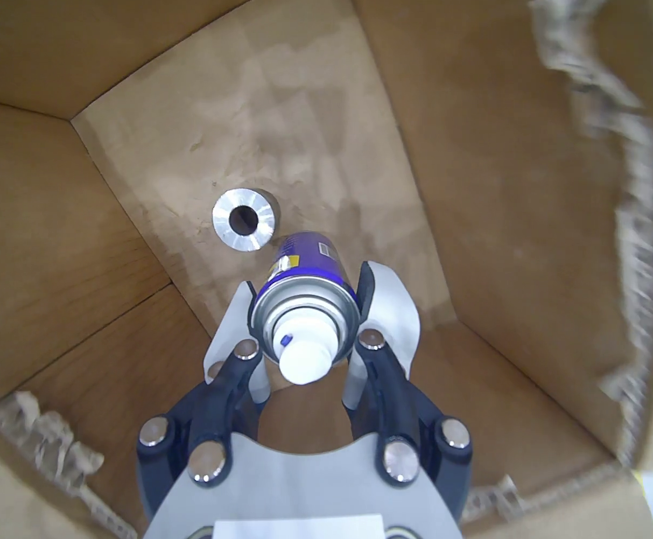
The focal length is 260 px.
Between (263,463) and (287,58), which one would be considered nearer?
(263,463)

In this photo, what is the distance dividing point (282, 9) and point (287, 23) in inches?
0.43

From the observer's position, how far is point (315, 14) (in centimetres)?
20.5

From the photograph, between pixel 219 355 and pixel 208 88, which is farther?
pixel 208 88

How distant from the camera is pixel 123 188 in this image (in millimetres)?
245

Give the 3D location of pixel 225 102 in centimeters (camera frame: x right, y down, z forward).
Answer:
(-9.3, -14.9, 22.7)

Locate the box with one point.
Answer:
(519, 202)

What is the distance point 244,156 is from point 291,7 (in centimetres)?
12.8

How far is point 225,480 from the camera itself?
58 mm

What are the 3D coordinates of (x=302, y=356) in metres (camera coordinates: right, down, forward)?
(-0.011, 0.037, 0.104)

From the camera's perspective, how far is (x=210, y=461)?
0.191 feet

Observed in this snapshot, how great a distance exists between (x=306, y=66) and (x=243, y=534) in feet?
0.939

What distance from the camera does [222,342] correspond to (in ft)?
0.336

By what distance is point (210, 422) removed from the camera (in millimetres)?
68

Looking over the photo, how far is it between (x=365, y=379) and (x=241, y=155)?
228mm

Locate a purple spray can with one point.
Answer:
(308, 267)

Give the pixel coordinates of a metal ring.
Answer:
(245, 219)

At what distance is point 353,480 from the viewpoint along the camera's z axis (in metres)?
0.060

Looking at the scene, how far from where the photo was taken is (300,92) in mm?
227

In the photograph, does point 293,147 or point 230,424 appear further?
point 293,147
